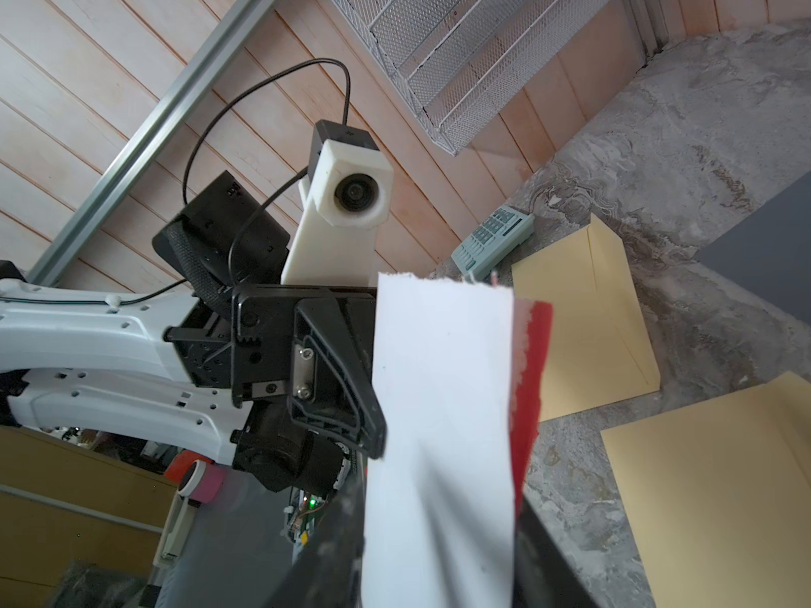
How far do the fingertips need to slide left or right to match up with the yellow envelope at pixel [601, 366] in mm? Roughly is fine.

153 mm right

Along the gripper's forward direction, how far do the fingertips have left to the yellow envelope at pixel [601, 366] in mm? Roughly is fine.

192 mm

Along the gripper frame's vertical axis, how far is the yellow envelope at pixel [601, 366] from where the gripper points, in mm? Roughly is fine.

101 mm down

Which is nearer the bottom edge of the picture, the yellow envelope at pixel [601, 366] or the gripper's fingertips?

the gripper's fingertips

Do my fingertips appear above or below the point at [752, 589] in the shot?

above

